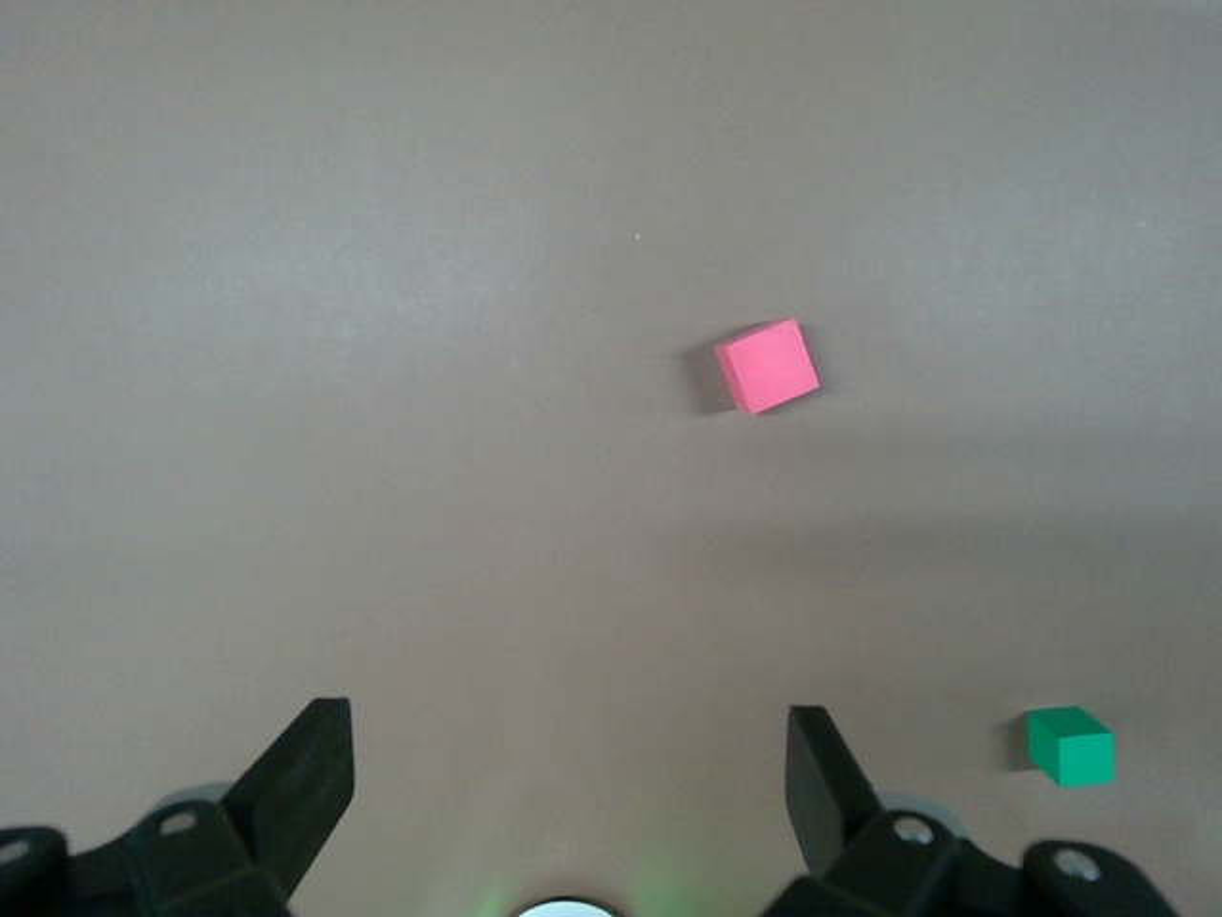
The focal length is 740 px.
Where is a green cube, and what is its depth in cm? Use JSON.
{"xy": [1070, 746], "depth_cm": 65.5}
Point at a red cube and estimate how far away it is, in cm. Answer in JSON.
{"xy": [770, 367], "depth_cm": 58.7}
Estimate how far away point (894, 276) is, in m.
0.635
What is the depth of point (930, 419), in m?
0.655
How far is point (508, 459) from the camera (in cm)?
65.7
